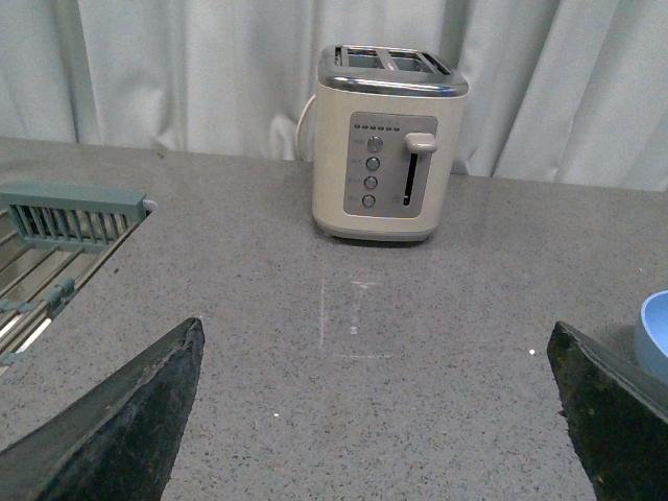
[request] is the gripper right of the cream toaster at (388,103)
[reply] No.
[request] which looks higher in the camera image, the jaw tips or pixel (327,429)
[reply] In the camera image, the jaw tips appear higher than pixel (327,429).
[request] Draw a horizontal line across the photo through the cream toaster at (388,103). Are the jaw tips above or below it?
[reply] The jaw tips appear below the cream toaster at (388,103) in the photo.
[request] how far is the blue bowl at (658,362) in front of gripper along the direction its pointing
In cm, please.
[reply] Something like 14.7cm.
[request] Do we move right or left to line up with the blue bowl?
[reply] right
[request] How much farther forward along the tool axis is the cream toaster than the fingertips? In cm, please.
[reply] Around 33.9cm to go.
